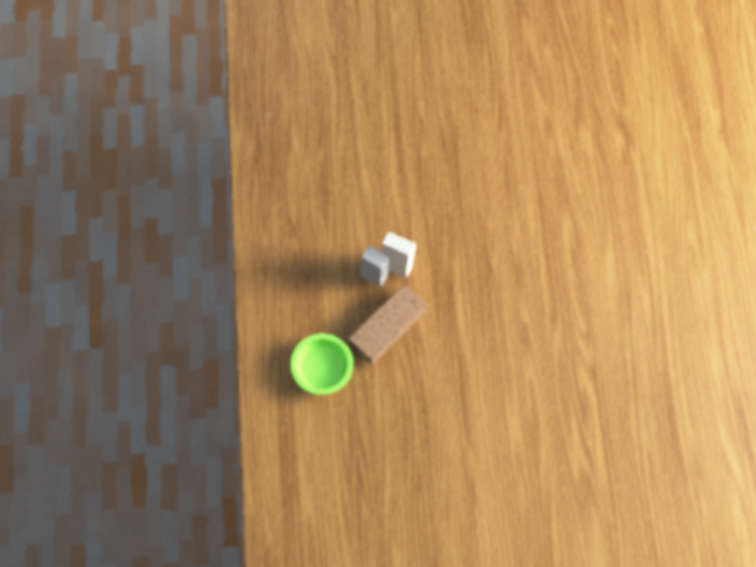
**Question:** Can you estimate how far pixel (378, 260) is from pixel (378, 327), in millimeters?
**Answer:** 68 mm

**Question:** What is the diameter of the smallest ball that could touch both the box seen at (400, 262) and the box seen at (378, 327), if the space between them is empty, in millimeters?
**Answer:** 13 mm

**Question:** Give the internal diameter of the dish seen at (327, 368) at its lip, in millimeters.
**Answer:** 53 mm

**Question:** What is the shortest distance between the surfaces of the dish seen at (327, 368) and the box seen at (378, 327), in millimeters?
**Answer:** 6 mm

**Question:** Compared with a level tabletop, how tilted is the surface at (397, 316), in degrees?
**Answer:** 1°

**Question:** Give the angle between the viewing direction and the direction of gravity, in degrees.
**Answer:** 20°

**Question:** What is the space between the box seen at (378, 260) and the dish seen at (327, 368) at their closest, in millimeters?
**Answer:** 75 mm

